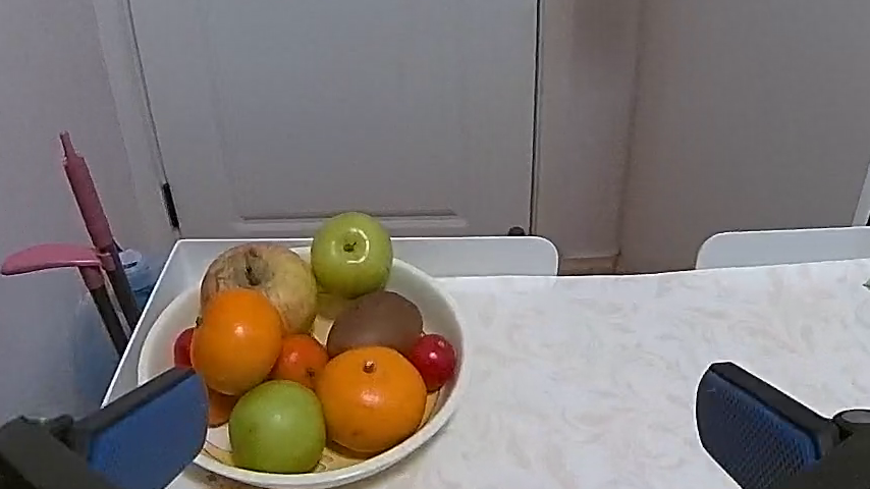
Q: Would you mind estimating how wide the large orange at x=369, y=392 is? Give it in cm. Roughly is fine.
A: 6
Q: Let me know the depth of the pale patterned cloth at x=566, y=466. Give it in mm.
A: 403
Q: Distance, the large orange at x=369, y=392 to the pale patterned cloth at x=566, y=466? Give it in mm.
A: 118
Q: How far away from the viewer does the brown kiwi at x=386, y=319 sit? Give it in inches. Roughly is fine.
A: 18
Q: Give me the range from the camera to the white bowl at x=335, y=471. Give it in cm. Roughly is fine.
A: 36
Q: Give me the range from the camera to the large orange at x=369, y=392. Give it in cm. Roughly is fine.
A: 39
